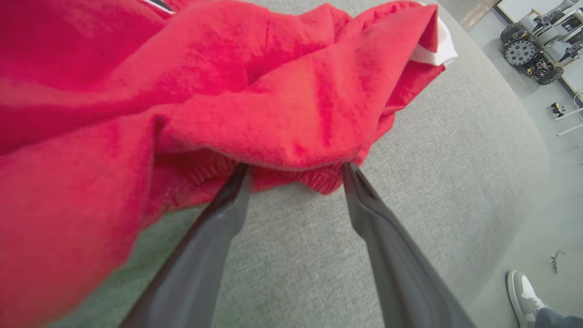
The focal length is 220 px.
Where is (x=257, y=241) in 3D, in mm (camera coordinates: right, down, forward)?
(-16, 39, 102)

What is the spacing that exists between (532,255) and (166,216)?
47.09 inches

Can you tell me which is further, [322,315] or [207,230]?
[322,315]

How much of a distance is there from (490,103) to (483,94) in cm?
1.5

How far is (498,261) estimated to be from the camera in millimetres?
191

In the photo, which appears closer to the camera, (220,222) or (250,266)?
(220,222)

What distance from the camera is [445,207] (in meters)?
0.17

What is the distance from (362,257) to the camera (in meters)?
0.12

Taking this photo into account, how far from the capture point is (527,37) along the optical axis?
1.80 metres

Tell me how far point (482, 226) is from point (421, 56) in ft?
0.52

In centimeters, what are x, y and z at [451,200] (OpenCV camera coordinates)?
(12.9, 3.5, 17.6)

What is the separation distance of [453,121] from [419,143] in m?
0.07

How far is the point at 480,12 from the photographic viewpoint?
2422mm

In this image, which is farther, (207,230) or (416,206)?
(416,206)

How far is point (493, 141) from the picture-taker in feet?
0.81

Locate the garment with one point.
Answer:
[273, 91]

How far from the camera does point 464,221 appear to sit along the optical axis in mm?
177

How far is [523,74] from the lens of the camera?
1909mm
